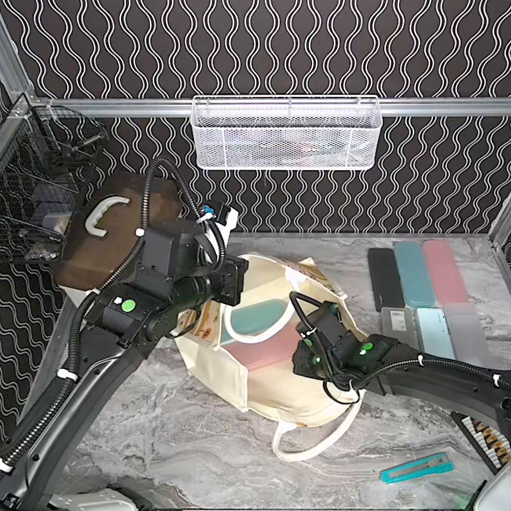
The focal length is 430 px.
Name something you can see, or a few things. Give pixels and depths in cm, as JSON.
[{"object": "teal translucent pencil case", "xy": [418, 291], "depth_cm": 109.0}, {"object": "pink pencil case", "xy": [449, 286], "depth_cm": 112.0}, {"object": "teal utility knife", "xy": [425, 465], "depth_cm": 83.4}, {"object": "black pencil case", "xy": [387, 284], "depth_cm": 111.9}, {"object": "brown lidded storage box", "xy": [114, 211], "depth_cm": 101.1}, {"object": "white wire mesh basket", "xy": [224, 132], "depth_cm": 86.4}]
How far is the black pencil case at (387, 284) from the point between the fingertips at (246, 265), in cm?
53.0
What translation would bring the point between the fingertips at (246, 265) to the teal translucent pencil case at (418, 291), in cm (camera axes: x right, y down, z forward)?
41.7, 5.2, 37.1
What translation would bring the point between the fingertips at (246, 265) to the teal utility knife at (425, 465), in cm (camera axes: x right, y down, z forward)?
34.1, 38.7, 11.6
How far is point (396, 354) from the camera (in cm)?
61.8
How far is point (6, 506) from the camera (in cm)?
38.3
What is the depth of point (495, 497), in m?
0.596
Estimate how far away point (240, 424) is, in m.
0.889
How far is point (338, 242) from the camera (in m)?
1.215
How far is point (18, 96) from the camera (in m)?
0.899
